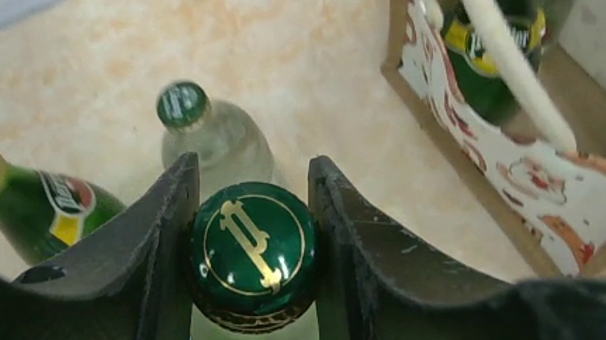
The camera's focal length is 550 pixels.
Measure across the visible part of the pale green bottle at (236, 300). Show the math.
Actual size ≈ 2.3 cm
Edge pixels: (191, 300), (314, 300)
Apparent size = 314 - 191 = 123 px
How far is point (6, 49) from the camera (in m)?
0.567
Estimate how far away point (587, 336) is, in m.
0.031
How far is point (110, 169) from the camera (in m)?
0.470
